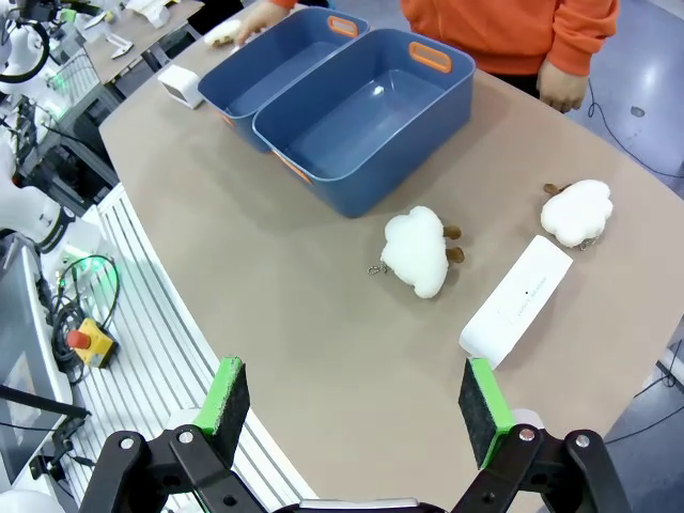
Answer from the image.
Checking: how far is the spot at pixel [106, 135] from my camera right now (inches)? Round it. The spot at pixel [106, 135] sits about 32 in away.
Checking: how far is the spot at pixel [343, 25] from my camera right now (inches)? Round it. The spot at pixel [343, 25] sits about 24 in away.
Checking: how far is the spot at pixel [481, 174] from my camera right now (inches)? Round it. The spot at pixel [481, 174] sits about 19 in away.
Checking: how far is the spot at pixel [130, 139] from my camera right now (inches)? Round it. The spot at pixel [130, 139] sits about 30 in away.
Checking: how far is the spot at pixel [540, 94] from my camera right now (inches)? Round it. The spot at pixel [540, 94] sits about 23 in away.
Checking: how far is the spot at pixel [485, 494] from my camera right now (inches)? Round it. The spot at pixel [485, 494] sits about 3 in away.
